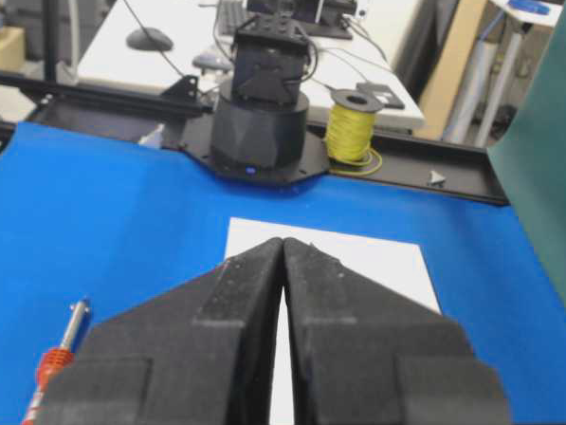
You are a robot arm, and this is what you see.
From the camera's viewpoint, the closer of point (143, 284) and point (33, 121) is point (143, 284).
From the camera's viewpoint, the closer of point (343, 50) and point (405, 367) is point (405, 367).
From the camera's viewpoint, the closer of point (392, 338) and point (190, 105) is point (392, 338).
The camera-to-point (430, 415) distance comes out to 6.6cm.
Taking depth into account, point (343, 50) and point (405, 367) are 145.7cm apart.
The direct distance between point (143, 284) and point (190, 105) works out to 44.2cm.
